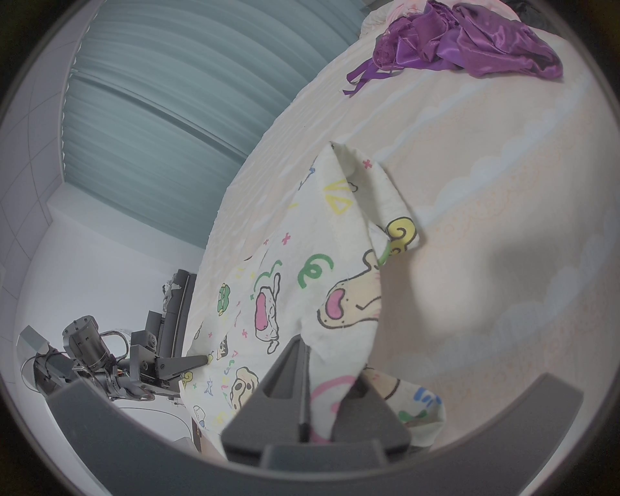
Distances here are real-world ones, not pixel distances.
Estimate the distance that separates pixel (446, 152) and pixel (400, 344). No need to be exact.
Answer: Close to 5 in.
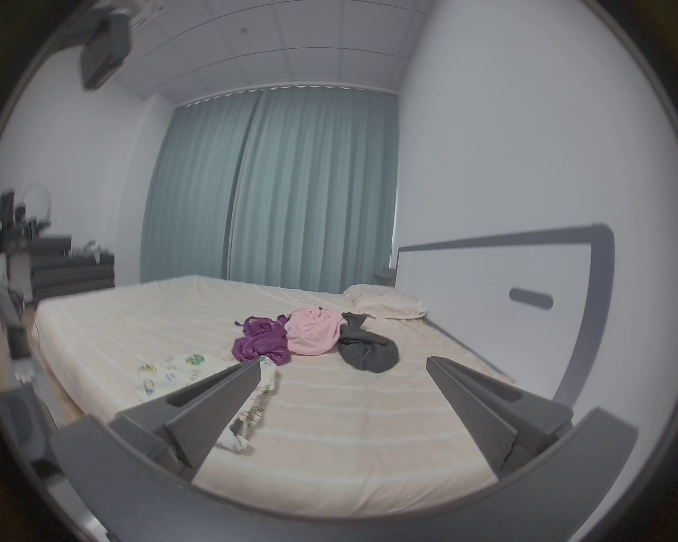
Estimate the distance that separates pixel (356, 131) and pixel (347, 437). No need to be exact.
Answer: Close to 96 in.
